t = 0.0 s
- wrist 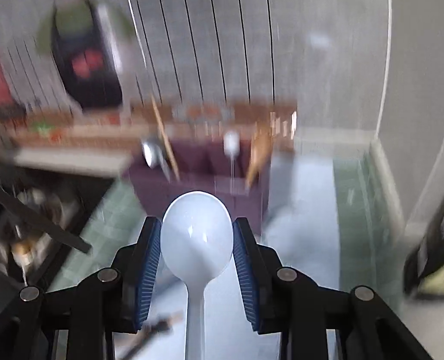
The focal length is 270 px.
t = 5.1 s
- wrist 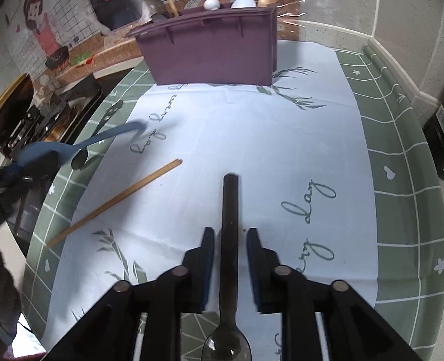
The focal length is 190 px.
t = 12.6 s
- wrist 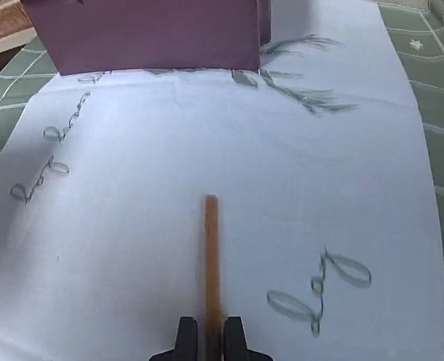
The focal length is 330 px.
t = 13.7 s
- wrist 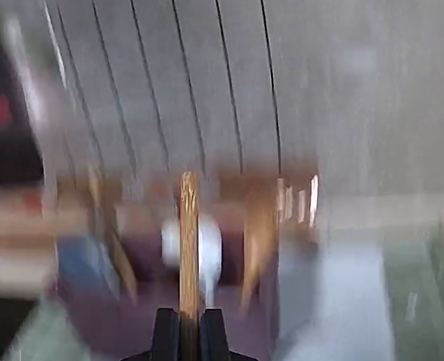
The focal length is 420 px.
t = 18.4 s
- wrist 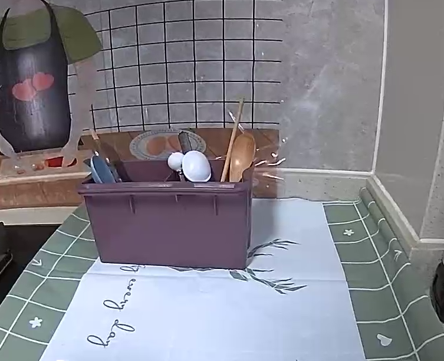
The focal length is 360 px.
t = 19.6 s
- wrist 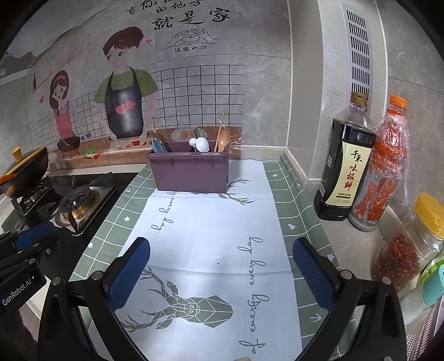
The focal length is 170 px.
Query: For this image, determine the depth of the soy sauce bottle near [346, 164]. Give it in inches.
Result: It's 9.6 inches away.
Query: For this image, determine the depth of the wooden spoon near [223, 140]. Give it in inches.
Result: Its depth is about 15.7 inches.
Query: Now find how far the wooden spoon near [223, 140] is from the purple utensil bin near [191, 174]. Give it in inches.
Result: ~4.4 inches
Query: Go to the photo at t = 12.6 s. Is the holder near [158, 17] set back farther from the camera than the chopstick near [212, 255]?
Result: Yes
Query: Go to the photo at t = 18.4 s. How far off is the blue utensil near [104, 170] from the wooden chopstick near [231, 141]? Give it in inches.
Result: That's roughly 6.0 inches.
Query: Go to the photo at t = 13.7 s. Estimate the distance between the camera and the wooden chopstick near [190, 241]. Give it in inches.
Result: I'd estimate 5.1 inches.
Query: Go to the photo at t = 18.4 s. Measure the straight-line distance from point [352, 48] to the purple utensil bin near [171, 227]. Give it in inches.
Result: Straight line: 13.7 inches.
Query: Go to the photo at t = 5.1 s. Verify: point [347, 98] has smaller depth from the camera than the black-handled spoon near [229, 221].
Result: No
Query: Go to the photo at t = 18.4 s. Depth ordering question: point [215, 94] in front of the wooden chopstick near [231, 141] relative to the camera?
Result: No
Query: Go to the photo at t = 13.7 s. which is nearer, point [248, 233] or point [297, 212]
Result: It's point [248, 233].
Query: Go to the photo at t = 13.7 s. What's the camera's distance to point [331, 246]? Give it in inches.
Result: That's 18.2 inches.
